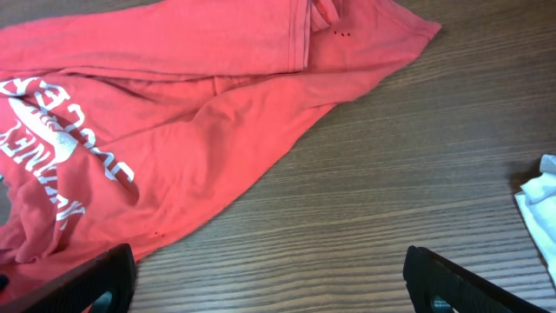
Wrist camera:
Q1. For a straight-on approach to the red cloth seen at (165, 94), what lateral and vertical repositioning does the gripper need first? Round it.
A1. Left 0.12 m, up 0.00 m.

Q2. what is distance of the red cloth seen at (165, 94) to the camera
Round it.
A2. 0.31 m.

Q3. How far is the white garment seen at (535, 199) from me, looking through this camera? Round it.
A3. 0.24 m.

Q4. Exercise: find the lateral displacement from the fingertips to the white garment seen at (535, 199). Round it.
A4. Right 0.23 m.

